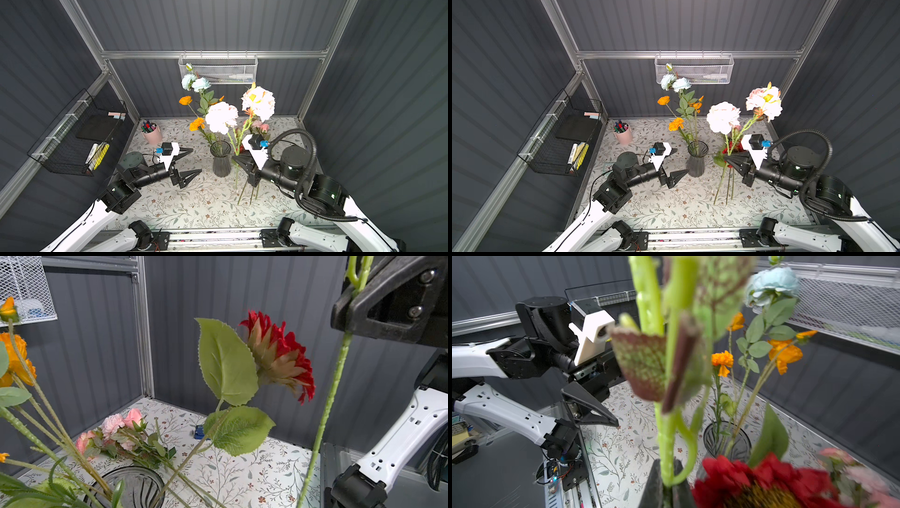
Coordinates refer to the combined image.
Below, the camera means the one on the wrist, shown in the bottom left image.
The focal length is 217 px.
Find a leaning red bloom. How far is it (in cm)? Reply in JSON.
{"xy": [278, 358], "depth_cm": 19.7}
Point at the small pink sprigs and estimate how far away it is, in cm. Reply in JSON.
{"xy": [114, 425], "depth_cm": 57.9}
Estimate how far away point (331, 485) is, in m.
0.590
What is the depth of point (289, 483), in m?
0.587
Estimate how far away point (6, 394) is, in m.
0.206
